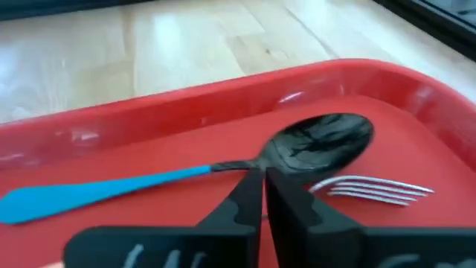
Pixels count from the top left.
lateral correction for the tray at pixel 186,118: left
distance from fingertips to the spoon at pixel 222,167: 3.6 centimeters
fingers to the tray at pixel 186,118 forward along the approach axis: 5.8 centimeters
